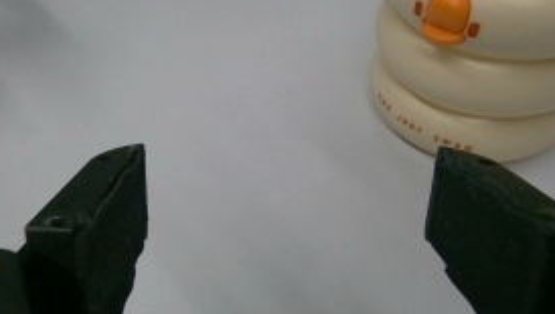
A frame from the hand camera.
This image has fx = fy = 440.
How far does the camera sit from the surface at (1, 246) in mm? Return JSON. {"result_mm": 218}
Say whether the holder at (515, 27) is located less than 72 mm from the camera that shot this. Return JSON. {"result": false}
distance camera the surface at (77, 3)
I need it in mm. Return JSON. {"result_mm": 354}
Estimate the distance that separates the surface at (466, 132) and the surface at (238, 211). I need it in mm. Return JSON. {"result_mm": 113}
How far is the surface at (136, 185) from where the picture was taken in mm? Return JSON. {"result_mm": 89}
